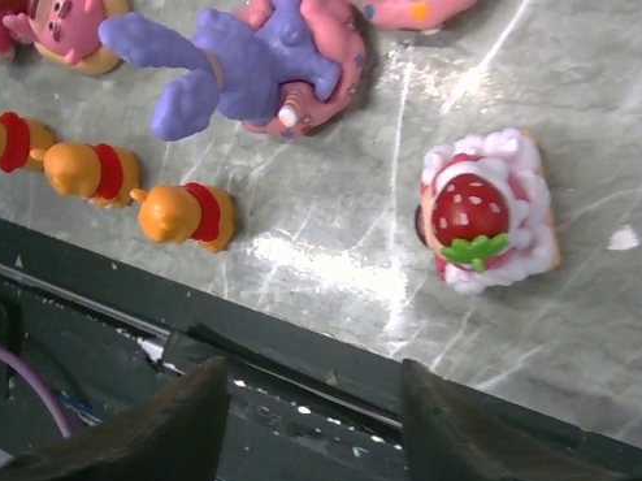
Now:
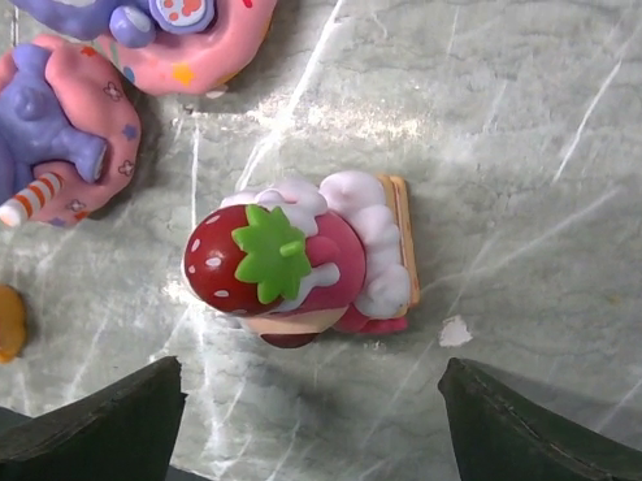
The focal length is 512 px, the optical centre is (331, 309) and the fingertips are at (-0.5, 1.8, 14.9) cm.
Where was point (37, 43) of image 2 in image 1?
out of view
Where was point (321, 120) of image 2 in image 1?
[526, 55]
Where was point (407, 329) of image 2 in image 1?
[579, 235]
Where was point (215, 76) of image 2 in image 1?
[443, 14]
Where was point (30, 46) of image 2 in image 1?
out of view
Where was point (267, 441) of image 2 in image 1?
[440, 325]
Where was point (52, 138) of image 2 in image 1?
[304, 62]
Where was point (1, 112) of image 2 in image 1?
[267, 39]
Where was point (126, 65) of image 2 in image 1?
[369, 4]
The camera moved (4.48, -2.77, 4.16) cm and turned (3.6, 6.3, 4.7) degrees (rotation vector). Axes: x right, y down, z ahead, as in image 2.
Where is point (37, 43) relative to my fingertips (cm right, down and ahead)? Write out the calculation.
Match in image 1: out of view, so can't triangulate
Estimated depth ≈ 16.0 cm
Right of the camera = (x − centre x) × depth / focal length = (37 − 331) × 16.0 / 512 = -9.2 cm
Down from the camera = (y − centre y) × depth / focal length = (43 − 309) × 16.0 / 512 = -8.3 cm
From the fingertips = (right, down, depth) − fingertips = (-9.2, -8.3, 16.0) − (-0.5, 1.8, 14.9) = (-8.7, -10.1, 1.1) cm
Between the fingers? no
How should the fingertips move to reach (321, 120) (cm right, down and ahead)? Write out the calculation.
Match in image 1: (526, 55)
Lens distortion: small
Without the rotation = (526, 55) rotated by (-3.6, -6.3, -4.7) degrees = (441, 89)
Parallax in x = 441 − 321 = 120 px
Pixels from centre = 441 − 331 = 110 px
Depth = (focal length × move right − pixels from centre × move ahead) / parallax = (512 × 4.48 − 110 × 4.16) / 120 = (2293.76 − 457.6) / 120 = 1836.16 / 120 = 15.3 cm
Right of the camera = (x − centre x) × depth / focal length = (321 − 331) × 15.3 / 512 = -0.3 cm
Down from the camera = (y − centre y) × depth / focal length = (120 − 309) × 15.3 / 512 = -5.6 cm
From the fingertips = (right, down, depth) − fingertips = (-0.3, -5.6, 15.3) − (-0.5, 1.8, 14.9) = (0.2, -7.4, 0.4) cm
Between the fingers? no
